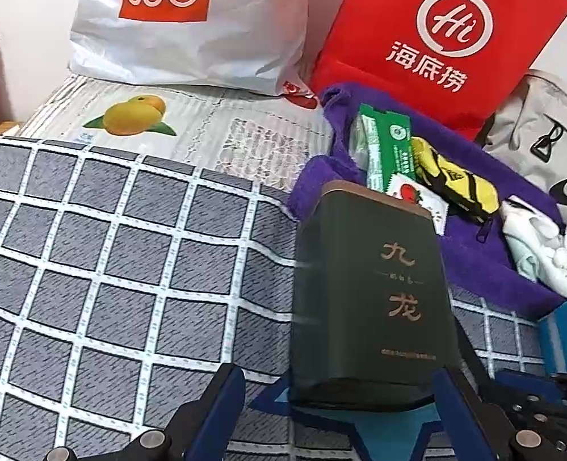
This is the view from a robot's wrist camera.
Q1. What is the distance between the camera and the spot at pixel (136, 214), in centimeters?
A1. The spot at pixel (136, 214) sits 21 cm from the camera.

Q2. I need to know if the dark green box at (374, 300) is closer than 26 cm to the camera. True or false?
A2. True

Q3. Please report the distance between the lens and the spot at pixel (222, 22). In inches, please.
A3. The distance from the camera to the spot at pixel (222, 22) is 10 in.

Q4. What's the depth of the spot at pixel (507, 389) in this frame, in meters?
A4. Along the camera's viewing axis, the spot at pixel (507, 389) is 0.19 m out.

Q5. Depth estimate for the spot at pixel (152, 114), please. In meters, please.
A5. Seen from the camera, the spot at pixel (152, 114) lies at a depth of 0.29 m.

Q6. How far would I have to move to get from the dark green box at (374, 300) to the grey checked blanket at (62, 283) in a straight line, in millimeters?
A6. Measured point to point, the dark green box at (374, 300) and the grey checked blanket at (62, 283) are 178 mm apart.

